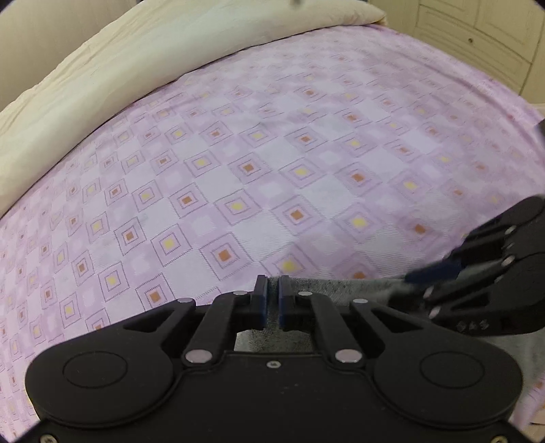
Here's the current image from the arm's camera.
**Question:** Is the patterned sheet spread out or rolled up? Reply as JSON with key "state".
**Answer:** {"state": "spread out"}

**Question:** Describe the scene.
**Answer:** A lilac sheet with a pattern of small squares covers a bed, with cream bedding along its far edge. In the foreground, black gripper parts reach over a grey-green cloth, and a black robotic-looking hand is at the right. Pale cream panelling shows in the top right corner.

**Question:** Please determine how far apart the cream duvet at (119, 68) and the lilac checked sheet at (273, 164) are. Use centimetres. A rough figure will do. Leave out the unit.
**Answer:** 41

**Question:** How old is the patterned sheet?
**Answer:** Can't tell from the photo.

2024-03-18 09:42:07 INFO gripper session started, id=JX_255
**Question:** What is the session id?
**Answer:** The session id is JX_255.

